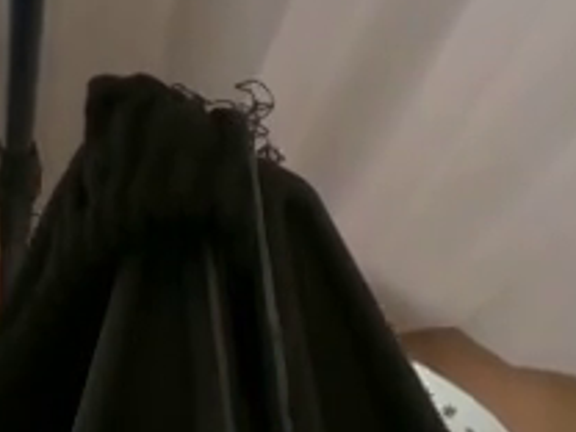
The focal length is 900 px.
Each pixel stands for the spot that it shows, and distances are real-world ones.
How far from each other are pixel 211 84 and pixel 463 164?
0.331 m

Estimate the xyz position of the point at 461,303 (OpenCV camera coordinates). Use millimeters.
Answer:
(267, 136, 1464)

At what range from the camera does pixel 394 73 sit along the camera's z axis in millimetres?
1009

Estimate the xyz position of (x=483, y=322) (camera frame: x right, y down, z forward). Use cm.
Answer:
(31.1, 17.2, 151.5)

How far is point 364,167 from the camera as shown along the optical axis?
116.4 cm

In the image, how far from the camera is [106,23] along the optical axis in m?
0.962

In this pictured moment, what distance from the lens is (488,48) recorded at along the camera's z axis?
0.963 m

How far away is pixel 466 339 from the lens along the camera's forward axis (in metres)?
1.599

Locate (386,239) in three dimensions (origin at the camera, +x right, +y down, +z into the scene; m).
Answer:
(0.136, 0.032, 1.311)

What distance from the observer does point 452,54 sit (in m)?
0.974

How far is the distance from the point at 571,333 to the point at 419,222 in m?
0.401

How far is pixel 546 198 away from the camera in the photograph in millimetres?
1187

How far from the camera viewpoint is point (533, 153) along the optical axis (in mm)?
1110

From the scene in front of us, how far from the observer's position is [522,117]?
41.52 inches
